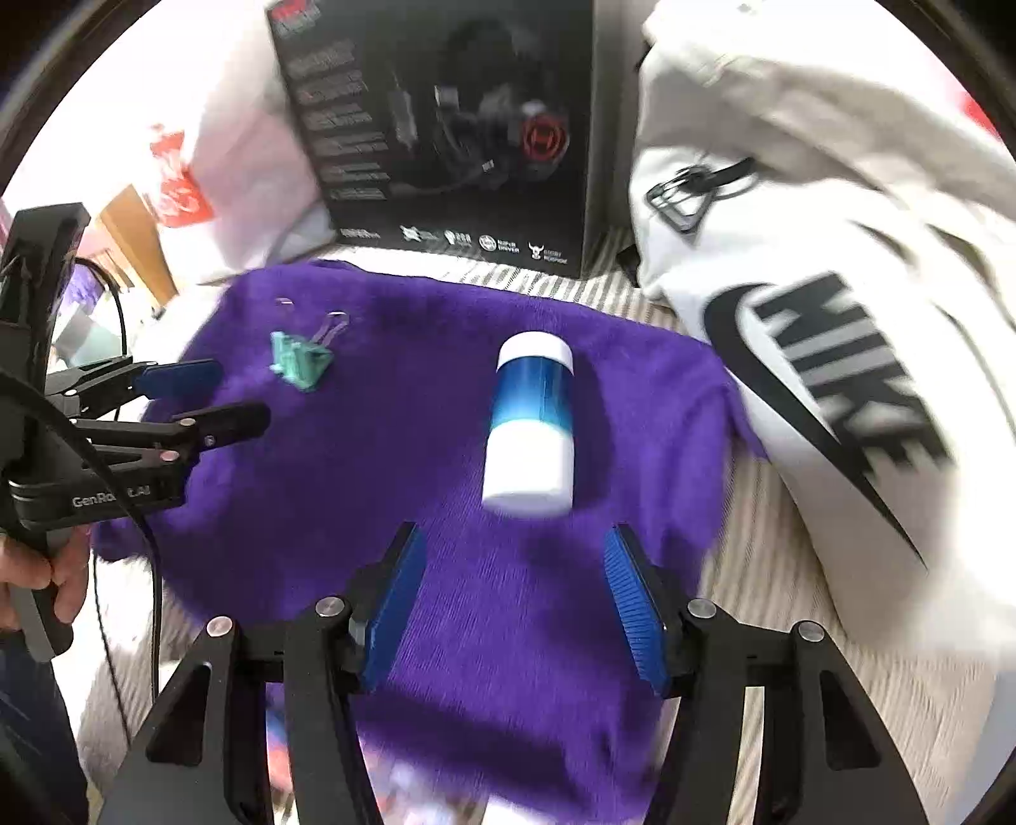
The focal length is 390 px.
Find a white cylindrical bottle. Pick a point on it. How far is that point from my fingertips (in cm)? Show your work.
Where the fingertips would meet: at (519, 538), depth ≈ 12.9 cm
White cylindrical bottle: at (531, 448), depth ≈ 14.7 cm
Forward = object depth - fingertip depth = 14.7 - 12.9 = 1.8 cm
Right of the fingertips ≈ 0.4 cm
Down from the fingertips ≈ -3.0 cm
Distance = √(forward² + right² + down²) = √(1.8² + 0.4² + (-3.0)²) = 3.5 cm
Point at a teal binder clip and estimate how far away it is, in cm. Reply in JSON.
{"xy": [301, 362], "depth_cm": 20.1}
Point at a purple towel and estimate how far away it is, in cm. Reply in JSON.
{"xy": [513, 692], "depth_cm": 13.4}
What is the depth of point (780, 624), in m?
0.138
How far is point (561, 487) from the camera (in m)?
0.144
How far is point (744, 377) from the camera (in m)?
0.150
